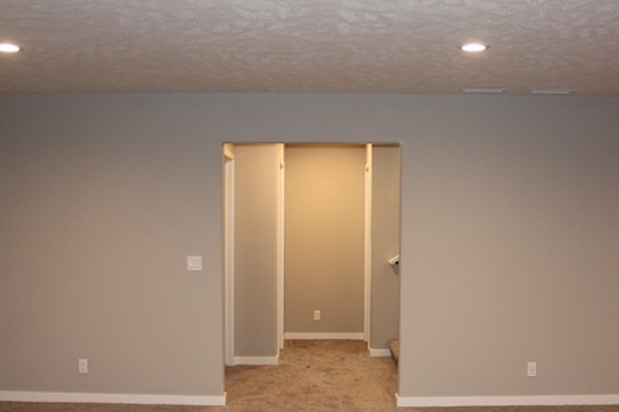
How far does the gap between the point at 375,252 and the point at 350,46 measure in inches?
137

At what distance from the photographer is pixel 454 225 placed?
4773mm

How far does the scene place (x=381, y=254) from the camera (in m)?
6.52

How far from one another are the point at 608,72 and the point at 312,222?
4.08 metres

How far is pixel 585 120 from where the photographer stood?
4.80 metres

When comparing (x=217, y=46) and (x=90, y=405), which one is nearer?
(x=217, y=46)

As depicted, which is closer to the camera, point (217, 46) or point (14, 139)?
point (217, 46)

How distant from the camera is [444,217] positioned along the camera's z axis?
477 centimetres

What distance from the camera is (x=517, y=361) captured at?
476 cm

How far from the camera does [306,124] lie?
4.78 metres

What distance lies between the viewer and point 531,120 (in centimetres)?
479

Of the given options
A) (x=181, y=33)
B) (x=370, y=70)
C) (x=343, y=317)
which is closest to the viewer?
(x=181, y=33)

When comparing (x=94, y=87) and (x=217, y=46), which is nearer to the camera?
(x=217, y=46)

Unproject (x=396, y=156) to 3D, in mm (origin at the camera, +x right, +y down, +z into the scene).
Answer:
(915, -521, 6525)

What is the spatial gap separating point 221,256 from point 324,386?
1.51m

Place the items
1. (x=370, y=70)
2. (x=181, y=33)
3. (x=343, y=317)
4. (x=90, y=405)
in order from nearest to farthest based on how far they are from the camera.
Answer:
(x=181, y=33)
(x=370, y=70)
(x=90, y=405)
(x=343, y=317)

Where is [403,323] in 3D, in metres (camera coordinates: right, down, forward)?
(0.73, 0.91, 4.77)

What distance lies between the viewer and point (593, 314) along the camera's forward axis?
15.7 feet

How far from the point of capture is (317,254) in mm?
7373

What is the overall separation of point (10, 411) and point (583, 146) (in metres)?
4.82

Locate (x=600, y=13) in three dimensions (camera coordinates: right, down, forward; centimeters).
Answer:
(128, -85, 274)

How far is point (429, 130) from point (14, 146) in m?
3.25

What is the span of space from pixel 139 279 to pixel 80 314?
21.6 inches
